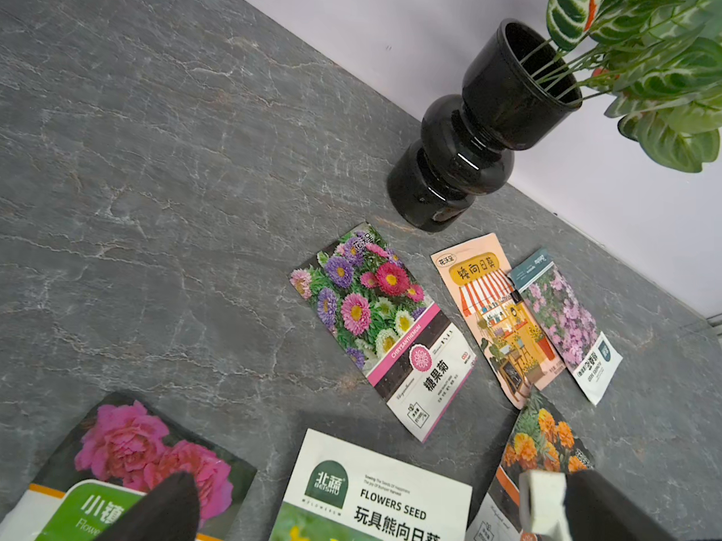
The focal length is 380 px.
> Estimate the distance between the camera and point (449, 255). Give it in mm.
430 mm
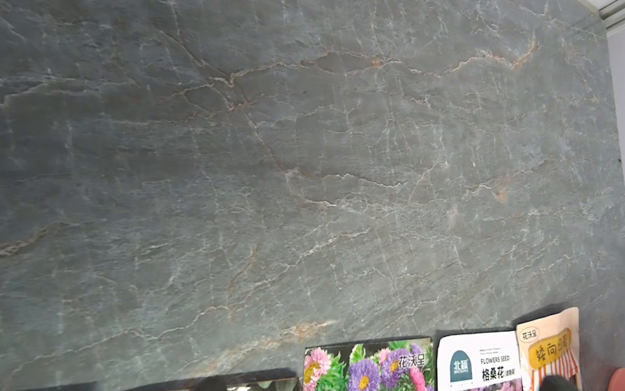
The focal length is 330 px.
> Estimate the distance between the camera and point (413, 187). Give it in mm.
278 mm
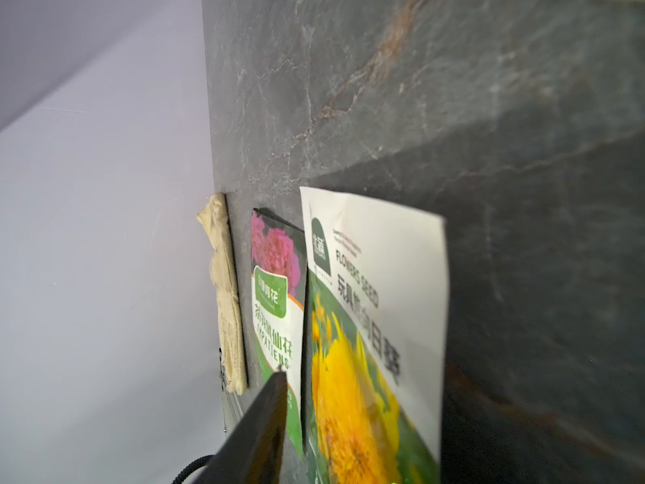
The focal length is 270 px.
> Estimate the distance between the camera and point (394, 435). Give it in mm.
90 mm
